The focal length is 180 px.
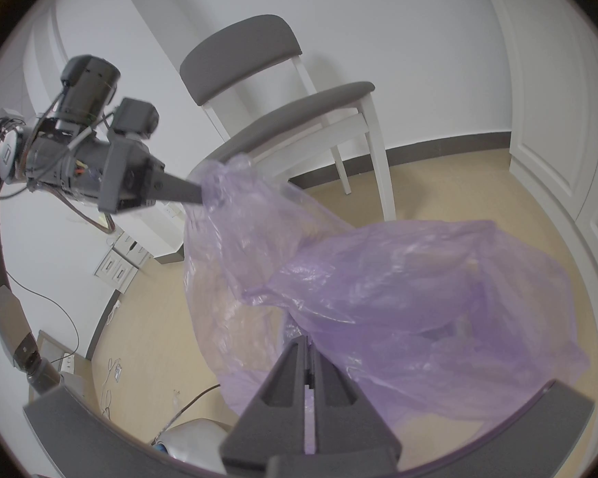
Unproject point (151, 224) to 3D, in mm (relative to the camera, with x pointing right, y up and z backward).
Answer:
(-954, 99, -961)

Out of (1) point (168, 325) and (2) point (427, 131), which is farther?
(1) point (168, 325)

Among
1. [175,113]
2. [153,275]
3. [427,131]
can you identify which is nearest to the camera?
[175,113]

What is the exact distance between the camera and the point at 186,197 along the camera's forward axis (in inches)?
5.59

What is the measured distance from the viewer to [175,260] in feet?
3.96

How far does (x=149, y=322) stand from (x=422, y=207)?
1587mm

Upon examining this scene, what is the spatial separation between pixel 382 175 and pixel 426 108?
57.9cm

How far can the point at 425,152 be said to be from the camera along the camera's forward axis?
0.68 meters

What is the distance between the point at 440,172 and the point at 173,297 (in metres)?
1.53

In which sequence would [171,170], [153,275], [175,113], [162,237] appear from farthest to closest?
[153,275], [162,237], [171,170], [175,113]

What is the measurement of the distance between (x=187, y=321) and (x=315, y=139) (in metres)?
0.89

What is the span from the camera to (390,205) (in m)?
0.41

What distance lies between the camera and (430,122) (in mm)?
582

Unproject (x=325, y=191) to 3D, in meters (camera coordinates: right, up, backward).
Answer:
(0.135, 0.245, -0.893)

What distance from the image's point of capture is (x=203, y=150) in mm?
642

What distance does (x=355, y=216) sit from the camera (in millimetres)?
669

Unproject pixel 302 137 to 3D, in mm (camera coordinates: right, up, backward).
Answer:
(5, 180, -291)

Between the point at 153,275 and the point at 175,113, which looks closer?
the point at 175,113

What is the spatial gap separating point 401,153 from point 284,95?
600 millimetres

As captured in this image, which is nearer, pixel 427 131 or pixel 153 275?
pixel 427 131

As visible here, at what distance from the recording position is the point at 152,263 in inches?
61.50

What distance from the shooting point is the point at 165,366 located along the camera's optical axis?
578 millimetres

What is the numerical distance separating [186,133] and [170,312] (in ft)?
2.98
